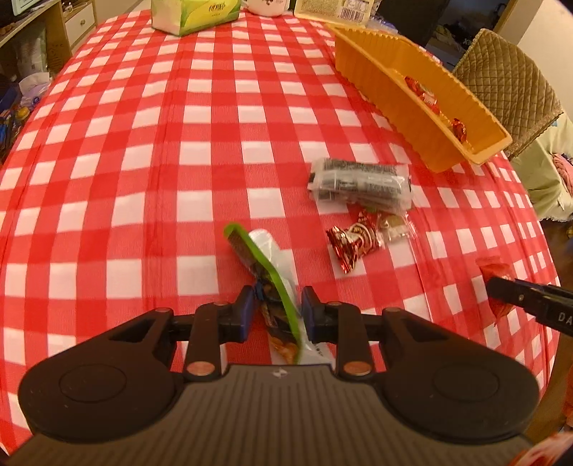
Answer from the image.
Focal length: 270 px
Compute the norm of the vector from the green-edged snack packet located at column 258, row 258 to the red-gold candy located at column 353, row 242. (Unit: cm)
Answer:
7.7 cm
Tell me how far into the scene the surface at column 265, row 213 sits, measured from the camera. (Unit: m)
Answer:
0.210 m
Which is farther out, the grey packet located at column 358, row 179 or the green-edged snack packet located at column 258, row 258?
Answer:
the grey packet
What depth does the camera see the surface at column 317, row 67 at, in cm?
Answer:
33.7 cm
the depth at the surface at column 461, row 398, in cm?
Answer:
4.1 cm
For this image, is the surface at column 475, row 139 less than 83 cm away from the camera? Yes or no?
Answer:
yes
